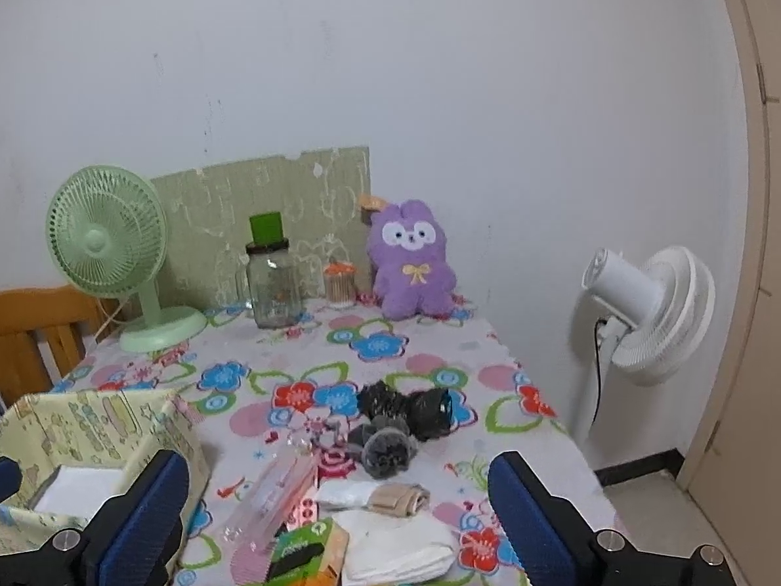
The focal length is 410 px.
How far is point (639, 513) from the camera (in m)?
0.943
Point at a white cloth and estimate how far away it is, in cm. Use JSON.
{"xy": [390, 550], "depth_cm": 22.5}
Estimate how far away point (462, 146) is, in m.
0.668
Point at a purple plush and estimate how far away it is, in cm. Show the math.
Position in the image: (407, 242)
Edges: (376, 266), (445, 255)
Size in the image = √((445 - 376)² + (266 - 255)²) = 70 px
Physical size ≈ 11.9 cm
Distance from the camera = focal length · physical size / size in the image = 410 · 11.9 / 70 = 69.7 cm
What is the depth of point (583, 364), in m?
0.861
